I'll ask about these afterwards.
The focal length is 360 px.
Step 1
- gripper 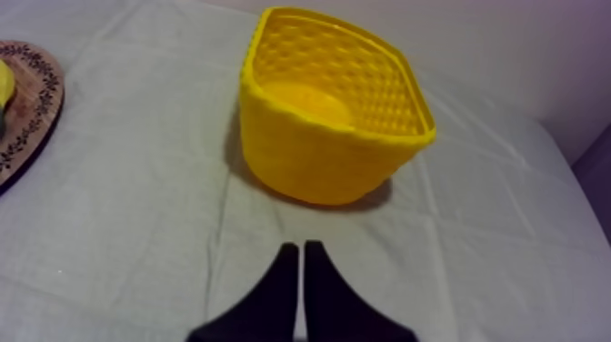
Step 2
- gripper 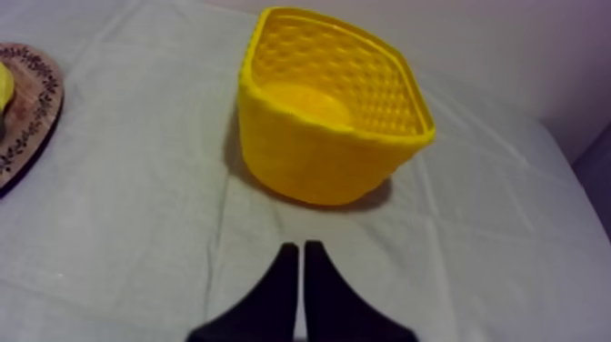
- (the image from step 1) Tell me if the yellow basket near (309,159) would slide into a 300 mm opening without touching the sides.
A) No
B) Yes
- B
